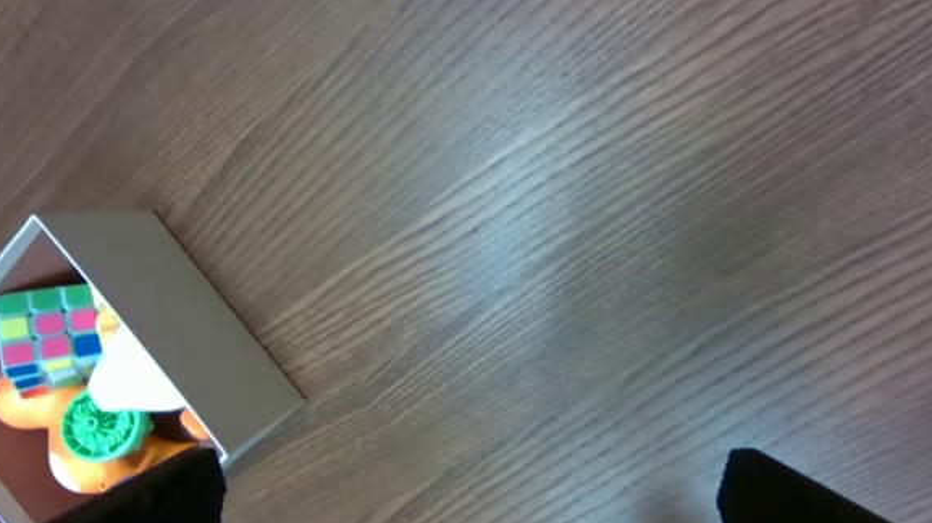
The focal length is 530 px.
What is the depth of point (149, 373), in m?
0.340
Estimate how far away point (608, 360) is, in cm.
34.1
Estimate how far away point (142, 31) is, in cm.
37.8
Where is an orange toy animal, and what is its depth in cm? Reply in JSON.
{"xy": [86, 476], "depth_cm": 37.9}
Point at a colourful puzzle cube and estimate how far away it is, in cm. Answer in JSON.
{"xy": [50, 347], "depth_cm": 36.1}
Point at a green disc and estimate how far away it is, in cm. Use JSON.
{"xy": [104, 435], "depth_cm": 36.5}
